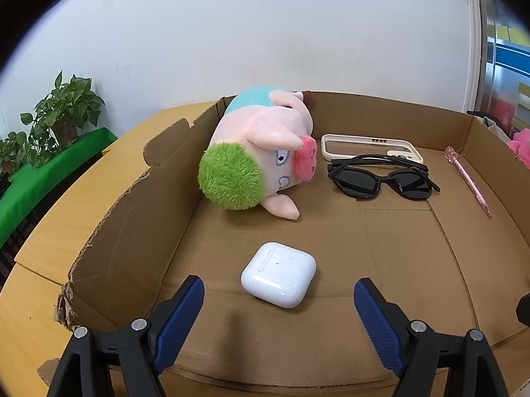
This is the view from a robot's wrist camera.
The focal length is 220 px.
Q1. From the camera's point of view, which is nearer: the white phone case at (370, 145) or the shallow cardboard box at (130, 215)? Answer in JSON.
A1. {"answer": "shallow cardboard box"}

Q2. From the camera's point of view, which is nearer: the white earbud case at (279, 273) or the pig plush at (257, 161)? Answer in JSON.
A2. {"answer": "white earbud case"}

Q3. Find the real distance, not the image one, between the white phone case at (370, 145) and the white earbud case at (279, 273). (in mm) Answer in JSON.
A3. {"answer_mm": 269}

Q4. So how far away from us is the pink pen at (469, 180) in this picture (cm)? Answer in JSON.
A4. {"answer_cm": 24.1}

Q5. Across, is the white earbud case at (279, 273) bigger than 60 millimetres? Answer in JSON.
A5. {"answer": false}

